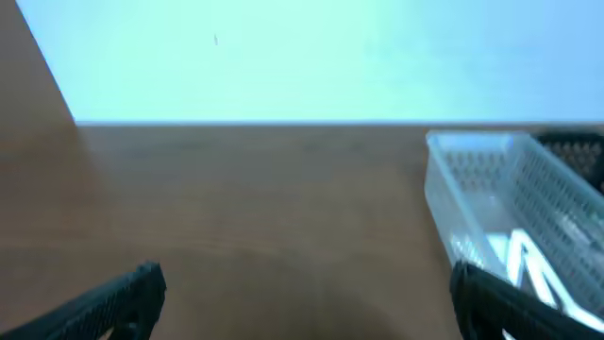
Question: from the fingertips, is the white basket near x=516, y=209 under 20 cm away
Options: No | Yes
Answer: No

